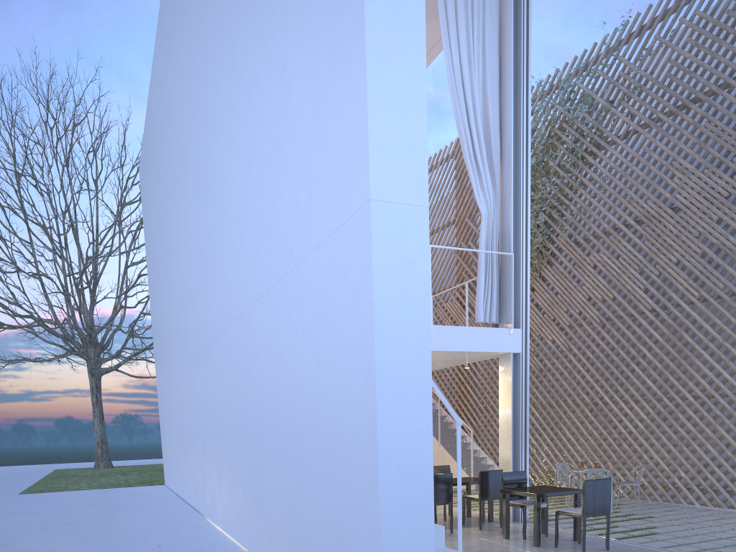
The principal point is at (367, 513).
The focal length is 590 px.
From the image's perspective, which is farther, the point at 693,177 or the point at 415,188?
the point at 693,177

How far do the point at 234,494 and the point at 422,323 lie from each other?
2411 mm

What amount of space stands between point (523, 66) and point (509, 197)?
0.83 meters

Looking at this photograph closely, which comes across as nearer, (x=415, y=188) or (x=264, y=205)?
(x=415, y=188)

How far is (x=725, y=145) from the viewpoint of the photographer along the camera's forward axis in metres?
4.49

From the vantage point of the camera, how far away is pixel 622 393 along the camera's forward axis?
5.47 meters

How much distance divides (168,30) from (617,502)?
5.40 m

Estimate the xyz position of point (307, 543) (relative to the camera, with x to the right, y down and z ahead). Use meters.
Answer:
(-0.26, 0.13, 2.54)

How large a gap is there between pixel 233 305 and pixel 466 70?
2264 millimetres

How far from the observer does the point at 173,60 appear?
4.64 m

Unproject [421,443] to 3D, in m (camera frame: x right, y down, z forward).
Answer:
(0.17, -0.22, 1.85)

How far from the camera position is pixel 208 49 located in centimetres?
347

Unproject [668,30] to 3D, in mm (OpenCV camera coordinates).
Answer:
(2461, -3953, 4838)

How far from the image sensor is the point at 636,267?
5.22 meters

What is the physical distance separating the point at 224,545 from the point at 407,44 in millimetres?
2947

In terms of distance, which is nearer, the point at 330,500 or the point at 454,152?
the point at 330,500

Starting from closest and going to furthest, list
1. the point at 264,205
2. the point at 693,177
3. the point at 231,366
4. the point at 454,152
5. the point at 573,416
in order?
the point at 264,205 < the point at 231,366 < the point at 693,177 < the point at 573,416 < the point at 454,152

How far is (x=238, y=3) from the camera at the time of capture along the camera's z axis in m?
2.78

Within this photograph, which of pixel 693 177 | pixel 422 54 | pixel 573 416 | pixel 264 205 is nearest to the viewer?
pixel 422 54

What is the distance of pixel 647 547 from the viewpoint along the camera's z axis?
3.43m

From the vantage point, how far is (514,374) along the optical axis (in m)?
4.29

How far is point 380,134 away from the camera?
66.1 inches

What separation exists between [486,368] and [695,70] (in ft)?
10.4
